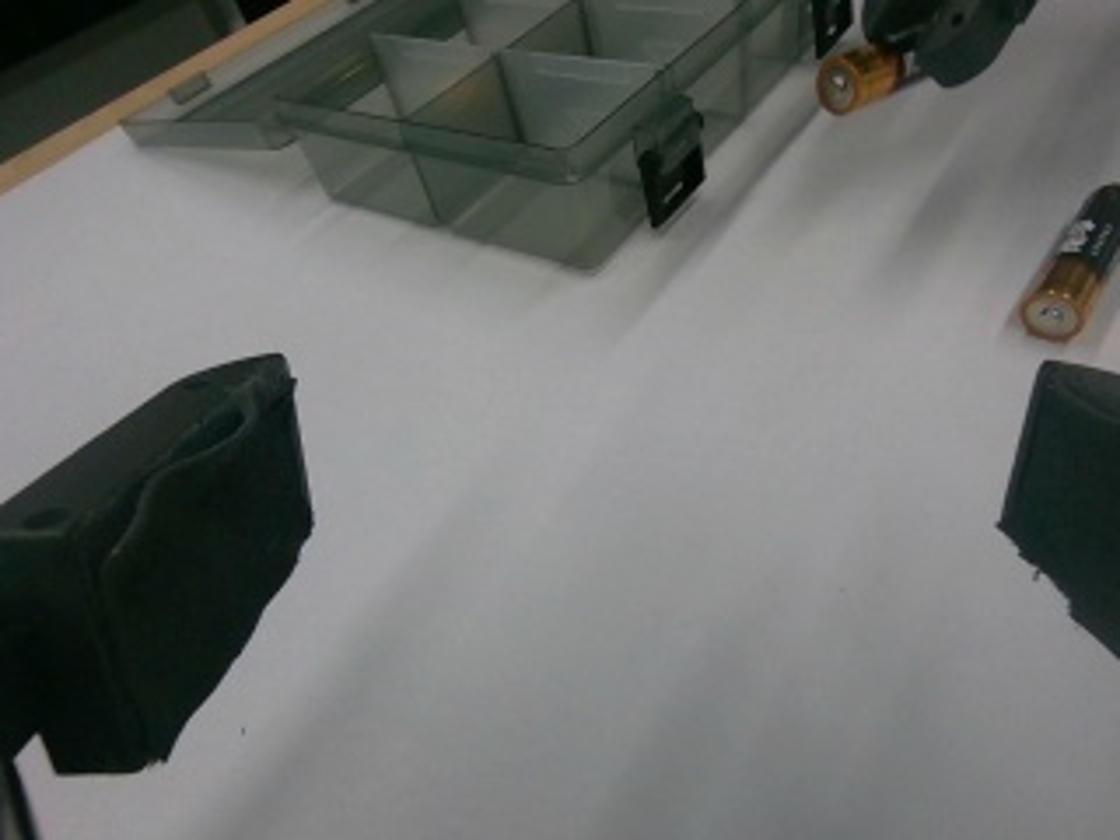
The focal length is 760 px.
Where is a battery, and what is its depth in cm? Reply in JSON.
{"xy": [1058, 306], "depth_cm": 17.6}
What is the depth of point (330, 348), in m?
0.229
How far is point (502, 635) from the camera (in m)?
0.155
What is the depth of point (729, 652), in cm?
14.5
